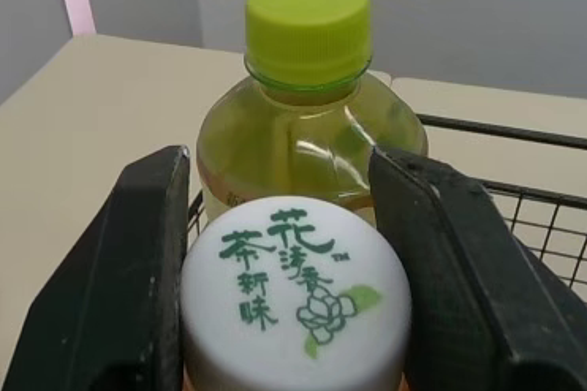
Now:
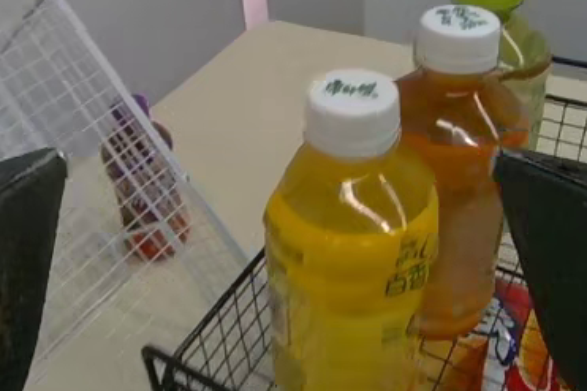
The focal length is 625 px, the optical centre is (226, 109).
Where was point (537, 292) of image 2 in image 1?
on the gripper
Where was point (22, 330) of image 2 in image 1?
on the gripper
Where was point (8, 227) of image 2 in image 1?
on the gripper
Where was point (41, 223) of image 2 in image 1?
on the gripper
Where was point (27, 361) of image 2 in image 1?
on the gripper
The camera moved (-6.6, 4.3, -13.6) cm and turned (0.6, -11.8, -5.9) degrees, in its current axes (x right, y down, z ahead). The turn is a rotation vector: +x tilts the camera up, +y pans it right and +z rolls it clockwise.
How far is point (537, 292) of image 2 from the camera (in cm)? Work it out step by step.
Match in image 1: it moves with the camera, so can't triangulate
Estimated depth ≈ 8.7 cm
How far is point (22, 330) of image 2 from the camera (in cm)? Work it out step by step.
Match in image 1: it moves with the camera, so can't triangulate
Estimated depth ≈ 7.7 cm
